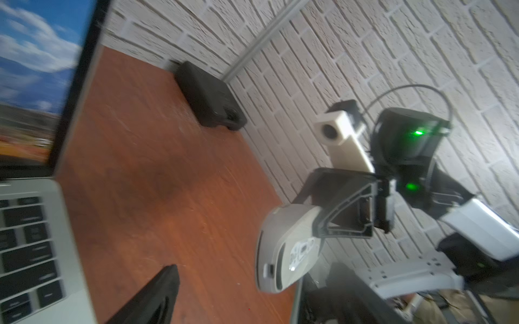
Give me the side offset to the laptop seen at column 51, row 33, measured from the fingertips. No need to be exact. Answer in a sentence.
I need to move sideways to line up with the laptop seen at column 51, row 33, and the move is 16 cm left.
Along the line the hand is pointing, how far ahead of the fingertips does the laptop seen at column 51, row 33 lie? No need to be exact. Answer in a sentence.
Moving straight along its axis, the tool tip reaches the level of the laptop seen at column 51, row 33 after 11 cm.
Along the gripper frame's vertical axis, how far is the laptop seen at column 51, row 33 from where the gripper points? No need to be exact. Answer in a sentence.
For the arm to point straight at the laptop seen at column 51, row 33, its up/down shift in the gripper's own frame is 11 cm up.
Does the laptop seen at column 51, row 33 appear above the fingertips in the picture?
Yes.
